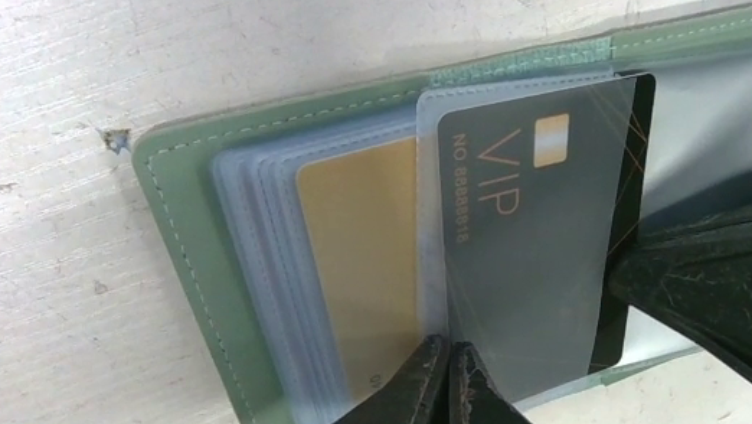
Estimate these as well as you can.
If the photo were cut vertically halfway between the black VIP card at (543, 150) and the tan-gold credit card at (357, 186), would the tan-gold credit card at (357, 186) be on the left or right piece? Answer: left
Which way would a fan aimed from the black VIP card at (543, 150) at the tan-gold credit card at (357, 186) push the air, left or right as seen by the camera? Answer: left
